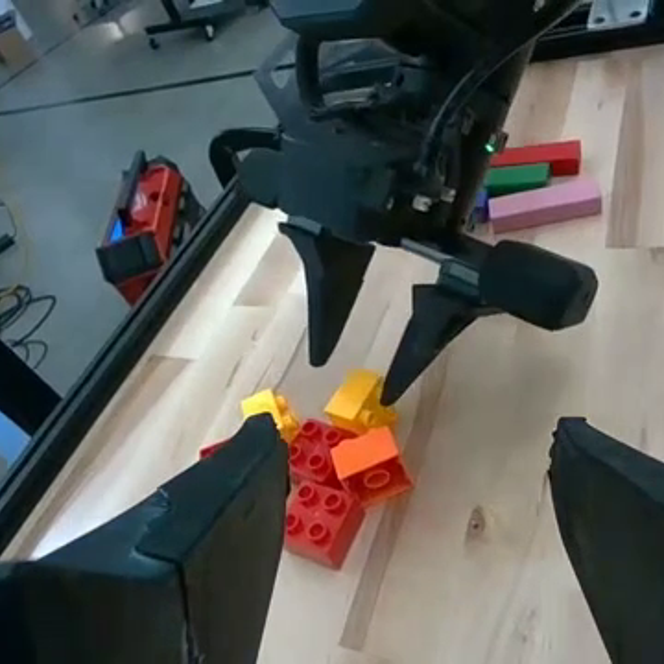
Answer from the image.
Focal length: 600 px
1. What distance is the small yellow block at (x=355, y=412) from the robot's fingertips? A rough figure will do. Tell me briefly.
Estimated at 20 cm.
2. Compute the depth of the green block at (x=511, y=177) in camera coordinates. A rough figure will do. Tell me briefly.
44 cm from the camera.
3. Wrist camera view: which way, up or down, to aim the gripper at the green block at (x=511, y=177)? Tell me briefly.
Go up.
4. The green block at (x=511, y=177), left or right of the fingertips, and how much? A rough figure will do. Tell me briefly.
Just about 9 cm to the right.
